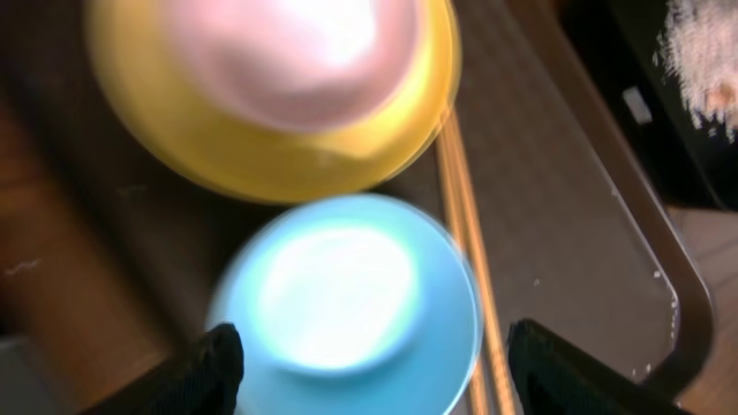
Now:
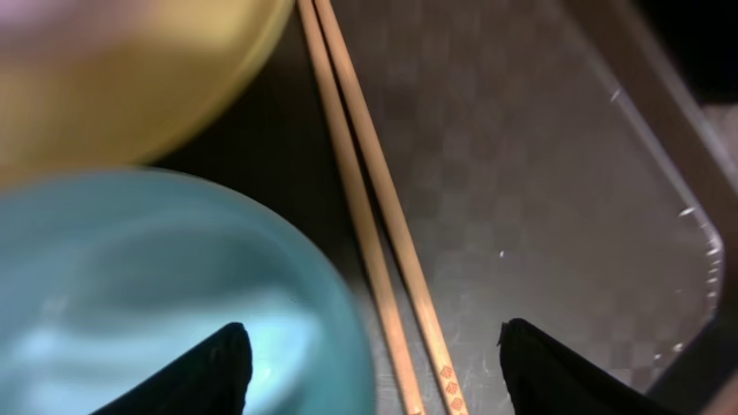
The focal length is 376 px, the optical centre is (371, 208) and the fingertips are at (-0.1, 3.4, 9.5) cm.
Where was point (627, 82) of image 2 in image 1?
[621, 187]
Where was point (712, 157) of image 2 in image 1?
[675, 239]
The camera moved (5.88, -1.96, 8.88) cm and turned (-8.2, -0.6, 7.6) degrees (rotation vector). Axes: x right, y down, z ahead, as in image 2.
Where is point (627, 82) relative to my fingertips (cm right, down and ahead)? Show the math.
Same point in image 1: (621, 187)
Lens distortion: small, but there's too little parallax to triangulate reliably
Depth ≈ 16.3 cm
Right of the camera ≈ 11.3 cm
Down from the camera ≈ -5.5 cm
From the fingertips = (right, down, depth) - fingertips = (11.3, -5.5, 16.3) - (-0.1, 3.4, 9.5) = (11.4, -8.9, 6.8) cm
Would the fingertips close on that exact spot? no
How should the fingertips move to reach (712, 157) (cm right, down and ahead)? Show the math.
Same point in image 1: (675, 239)
Lens distortion: small
Without the rotation = (675, 239) rotated by (8.2, 0.6, -7.6) degrees = (681, 144)
Shift in x = 681 - 712 = -31 px
Pixels from centre = 681 - 371 = 310 px
Depth = (focal length * move right - pixels from centre * move ahead) / shift = (376 * 5.88 - 310 * 8.88) / (-31) = (2210.88 - 2752.8) / (-31) = -541.92 / (-31) = 17.5 cm
Right of the camera ≈ 16.1 cm
Down from the camera ≈ -2.4 cm
From the fingertips = (right, down, depth) - fingertips = (16.1, -2.4, 17.5) - (-0.1, 3.4, 9.5) = (16.2, -5.8, 8.0) cm
Would the fingertips close on that exact spot? no
